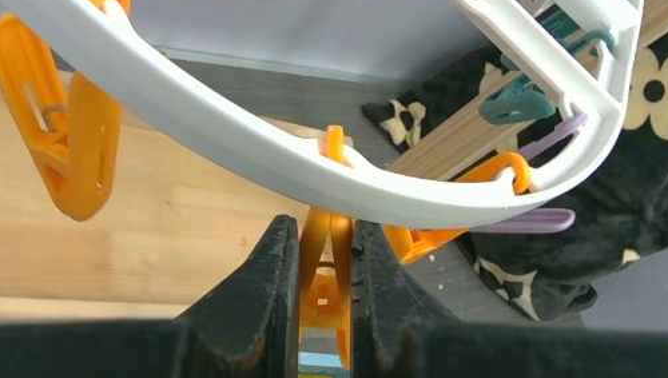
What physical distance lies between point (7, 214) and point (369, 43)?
1.729 feet

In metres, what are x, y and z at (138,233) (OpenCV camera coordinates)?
(-0.191, 0.042, 0.564)

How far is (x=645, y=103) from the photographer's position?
25.59 inches

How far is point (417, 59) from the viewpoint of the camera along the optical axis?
2.974 ft

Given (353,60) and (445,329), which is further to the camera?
(353,60)

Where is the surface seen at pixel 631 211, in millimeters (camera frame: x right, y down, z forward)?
(355, 26, 690)

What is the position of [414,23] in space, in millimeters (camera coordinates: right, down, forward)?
(116, -238, 818)

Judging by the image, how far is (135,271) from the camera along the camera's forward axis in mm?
545

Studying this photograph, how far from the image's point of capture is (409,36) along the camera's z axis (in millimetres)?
843

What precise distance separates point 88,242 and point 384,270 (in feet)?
1.607

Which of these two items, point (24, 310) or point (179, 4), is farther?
point (179, 4)

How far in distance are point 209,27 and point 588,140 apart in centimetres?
59.0

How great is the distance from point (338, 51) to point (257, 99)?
0.155 metres

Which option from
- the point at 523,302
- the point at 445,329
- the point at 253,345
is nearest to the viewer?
the point at 445,329

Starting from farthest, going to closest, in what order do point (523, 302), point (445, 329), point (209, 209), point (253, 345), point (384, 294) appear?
point (523, 302) → point (209, 209) → point (384, 294) → point (253, 345) → point (445, 329)

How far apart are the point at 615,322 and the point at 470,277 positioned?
0.269 metres

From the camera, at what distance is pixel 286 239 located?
0.123 meters

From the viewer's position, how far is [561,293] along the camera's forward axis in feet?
2.610

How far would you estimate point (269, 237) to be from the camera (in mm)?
126

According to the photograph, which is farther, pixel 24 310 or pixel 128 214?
pixel 128 214

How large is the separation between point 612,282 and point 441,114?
0.374 meters

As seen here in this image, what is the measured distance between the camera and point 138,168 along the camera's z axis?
23.35 inches

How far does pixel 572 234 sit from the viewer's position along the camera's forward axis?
28.36 inches
